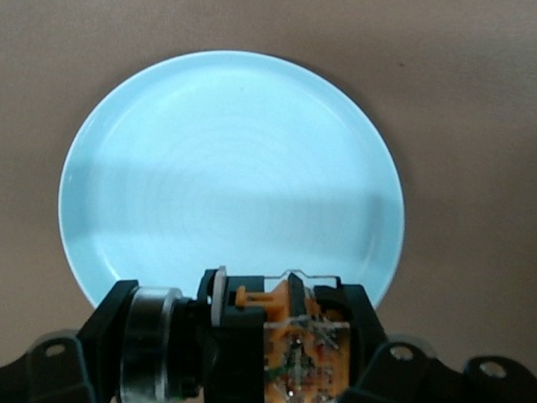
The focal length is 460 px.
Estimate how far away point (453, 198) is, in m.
0.260
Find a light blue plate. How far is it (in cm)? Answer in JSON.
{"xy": [231, 160], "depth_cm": 25.3}
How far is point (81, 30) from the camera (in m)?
0.245
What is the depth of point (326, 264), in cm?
26.4
